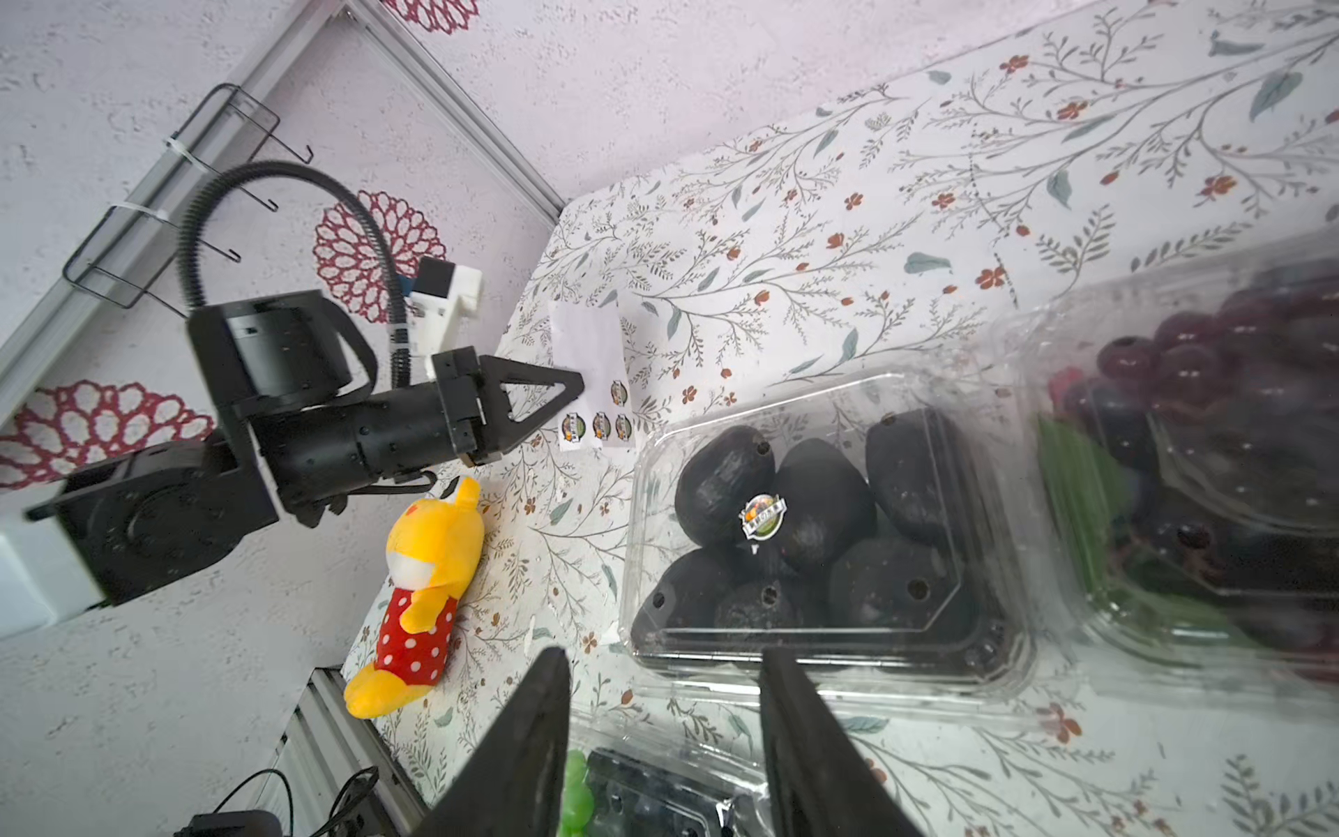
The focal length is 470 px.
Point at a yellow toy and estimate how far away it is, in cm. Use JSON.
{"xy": [434, 545], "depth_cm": 44.8}
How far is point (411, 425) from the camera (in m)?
0.297
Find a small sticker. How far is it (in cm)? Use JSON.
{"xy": [764, 510], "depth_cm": 23.6}
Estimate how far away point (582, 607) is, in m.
0.396
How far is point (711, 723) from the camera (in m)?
0.295
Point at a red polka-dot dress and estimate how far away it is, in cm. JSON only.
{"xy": [411, 655], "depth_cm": 42.4}
